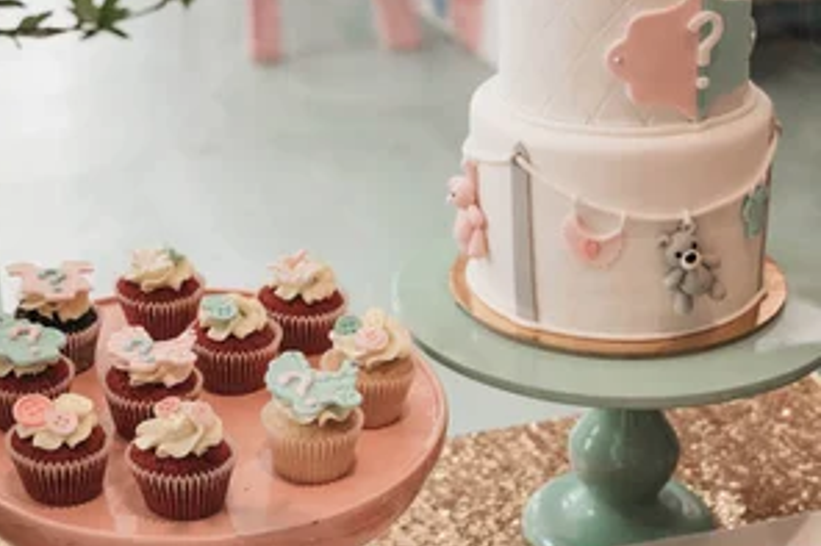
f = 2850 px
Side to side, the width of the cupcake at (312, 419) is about 0.05 m.
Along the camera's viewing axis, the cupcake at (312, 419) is 1.40 m out.
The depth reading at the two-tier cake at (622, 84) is 1.49 m.
